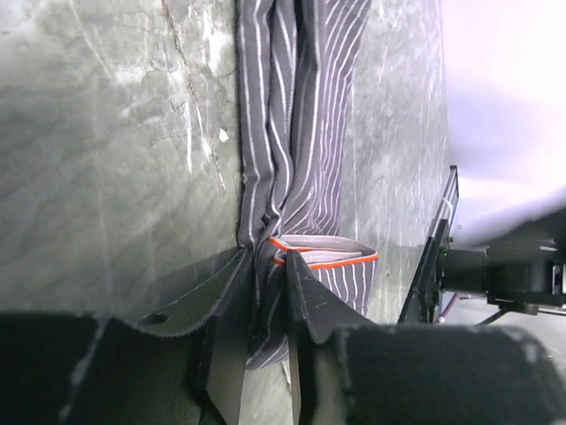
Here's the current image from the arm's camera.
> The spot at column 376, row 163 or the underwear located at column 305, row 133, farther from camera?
the spot at column 376, row 163
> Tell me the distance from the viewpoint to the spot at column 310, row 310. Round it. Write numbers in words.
eight centimetres
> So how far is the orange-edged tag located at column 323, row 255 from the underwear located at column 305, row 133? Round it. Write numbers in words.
six centimetres
